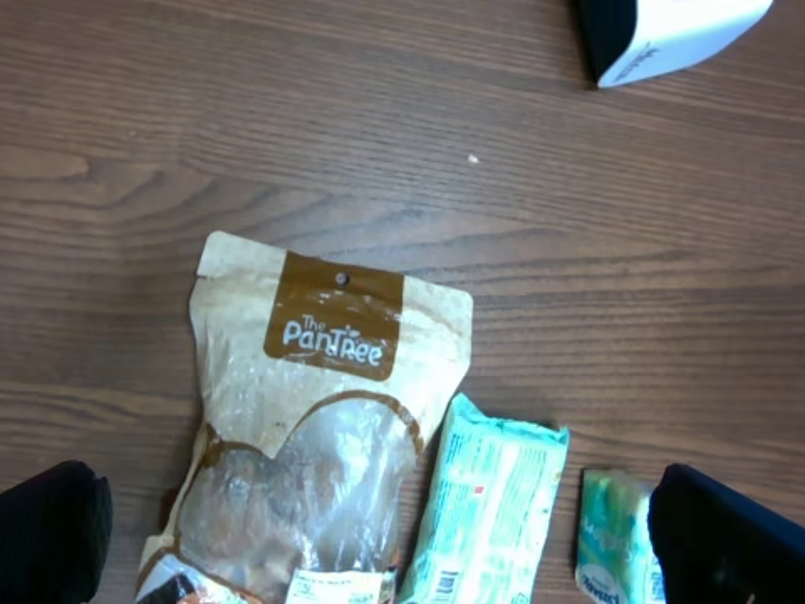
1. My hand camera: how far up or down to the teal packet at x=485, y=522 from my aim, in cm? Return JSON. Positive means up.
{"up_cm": -17.4}
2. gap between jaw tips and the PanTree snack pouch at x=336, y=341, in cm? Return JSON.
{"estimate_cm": 19.2}
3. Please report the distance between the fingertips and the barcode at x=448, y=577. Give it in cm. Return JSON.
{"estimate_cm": 24.5}
